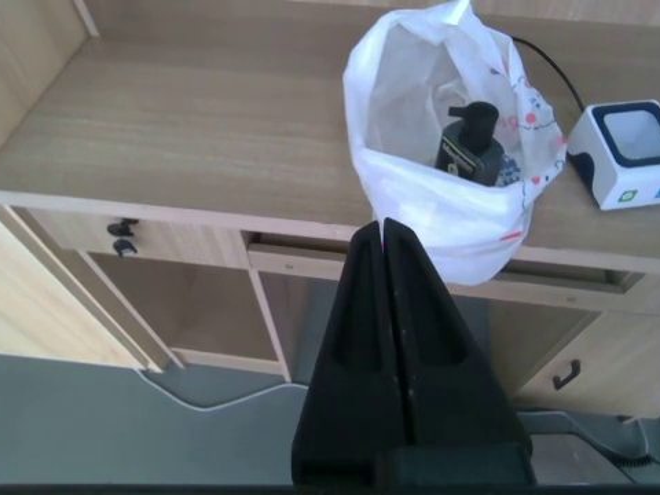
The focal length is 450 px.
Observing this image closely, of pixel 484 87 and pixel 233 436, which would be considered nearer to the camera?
pixel 484 87

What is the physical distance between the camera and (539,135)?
54.5 cm

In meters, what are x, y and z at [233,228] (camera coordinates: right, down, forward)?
(-0.121, -0.023, 0.585)

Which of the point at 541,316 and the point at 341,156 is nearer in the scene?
the point at 341,156

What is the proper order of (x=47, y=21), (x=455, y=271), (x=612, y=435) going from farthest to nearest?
(x=612, y=435) > (x=47, y=21) > (x=455, y=271)

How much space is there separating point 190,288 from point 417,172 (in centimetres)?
82.6

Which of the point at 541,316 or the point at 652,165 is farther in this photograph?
the point at 541,316

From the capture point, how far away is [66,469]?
1044 millimetres

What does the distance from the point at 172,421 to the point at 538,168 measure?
98.4 centimetres

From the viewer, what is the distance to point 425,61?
624 mm

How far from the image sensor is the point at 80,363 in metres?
1.19

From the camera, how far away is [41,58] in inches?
25.92

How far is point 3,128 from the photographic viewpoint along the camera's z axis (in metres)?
0.61

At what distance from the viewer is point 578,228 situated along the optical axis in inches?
20.60

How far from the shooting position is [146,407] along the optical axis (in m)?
1.12

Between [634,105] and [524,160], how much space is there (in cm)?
14.2

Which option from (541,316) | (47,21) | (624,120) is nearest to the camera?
(624,120)

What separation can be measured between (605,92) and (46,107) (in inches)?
31.30

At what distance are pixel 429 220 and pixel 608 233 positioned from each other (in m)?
0.23

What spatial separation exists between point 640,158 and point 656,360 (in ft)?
1.36

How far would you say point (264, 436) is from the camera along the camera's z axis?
1.08 meters

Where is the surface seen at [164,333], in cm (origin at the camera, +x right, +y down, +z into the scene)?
(-36.5, 19.1, 102.2)

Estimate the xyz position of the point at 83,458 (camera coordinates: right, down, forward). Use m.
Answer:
(-0.565, 0.485, 1.057)
